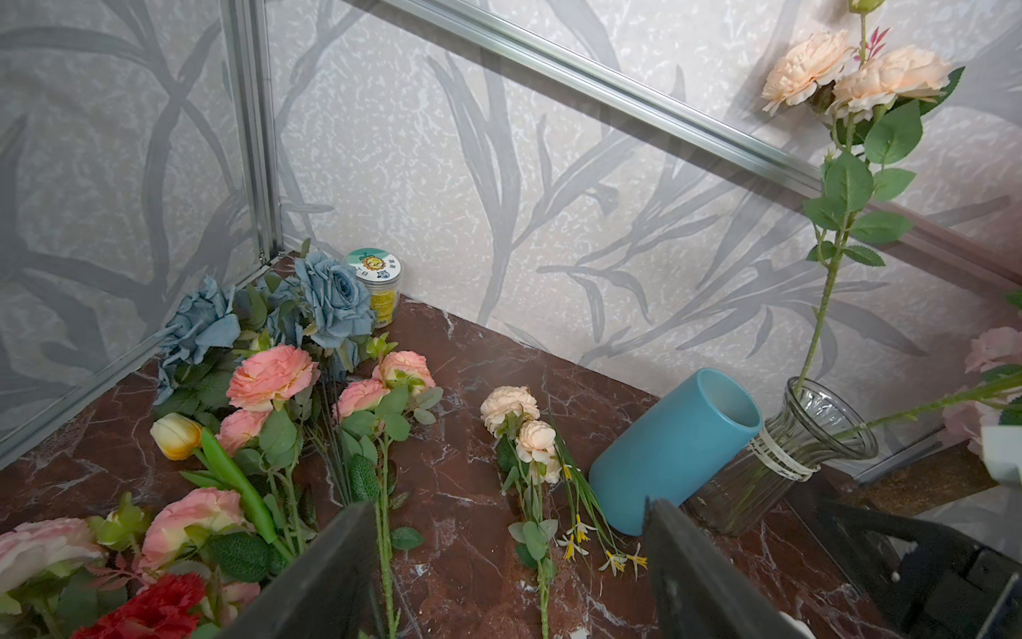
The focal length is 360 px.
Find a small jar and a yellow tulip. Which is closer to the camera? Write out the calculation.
Small jar: at (380, 282), depth ≈ 50.6 cm
Yellow tulip: at (178, 436), depth ≈ 33.2 cm
Depths: 33.2 < 50.6
Closer to the camera: yellow tulip
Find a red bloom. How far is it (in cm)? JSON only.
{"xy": [150, 608], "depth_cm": 21.8}
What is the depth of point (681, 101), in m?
0.433
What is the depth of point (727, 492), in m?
0.466
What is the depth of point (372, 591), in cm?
32.5
